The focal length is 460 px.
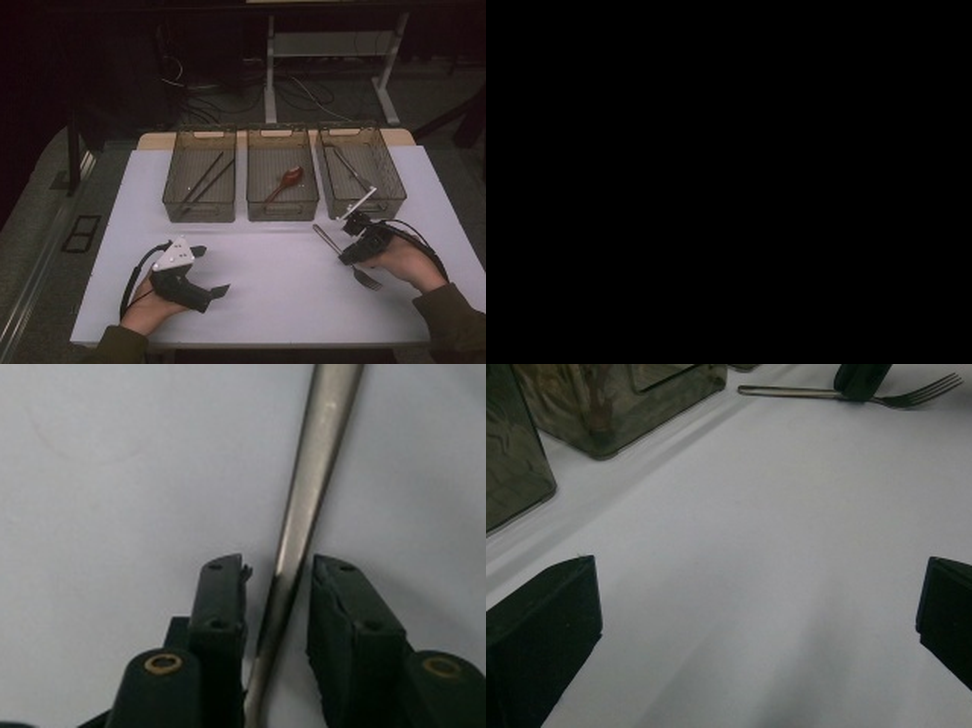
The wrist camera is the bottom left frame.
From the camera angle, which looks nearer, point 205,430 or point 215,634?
point 215,634

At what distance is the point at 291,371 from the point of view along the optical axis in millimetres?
112

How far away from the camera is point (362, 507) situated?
0.359ft

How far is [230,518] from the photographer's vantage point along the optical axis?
112 millimetres

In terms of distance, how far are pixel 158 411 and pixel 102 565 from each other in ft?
0.134

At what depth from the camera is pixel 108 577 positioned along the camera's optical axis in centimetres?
11.4

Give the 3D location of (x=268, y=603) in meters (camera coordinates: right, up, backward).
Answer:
(0.006, -0.014, -0.110)

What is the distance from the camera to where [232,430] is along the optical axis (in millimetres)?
112

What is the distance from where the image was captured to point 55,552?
0.377ft

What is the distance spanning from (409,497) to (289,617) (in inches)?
1.57

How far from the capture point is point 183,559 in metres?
0.112

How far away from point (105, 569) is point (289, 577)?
0.045 metres

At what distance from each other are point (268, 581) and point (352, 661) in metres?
0.044

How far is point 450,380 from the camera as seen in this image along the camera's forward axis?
0.109 meters

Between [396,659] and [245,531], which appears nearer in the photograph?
[396,659]

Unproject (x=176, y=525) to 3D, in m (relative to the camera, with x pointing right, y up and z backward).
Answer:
(-0.017, 0.005, -0.113)

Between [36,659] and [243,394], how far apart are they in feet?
0.277

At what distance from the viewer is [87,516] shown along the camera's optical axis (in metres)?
0.114

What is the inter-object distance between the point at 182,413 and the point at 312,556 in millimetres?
47

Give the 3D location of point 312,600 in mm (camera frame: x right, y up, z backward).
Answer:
(14, -12, -96)

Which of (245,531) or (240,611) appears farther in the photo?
(245,531)
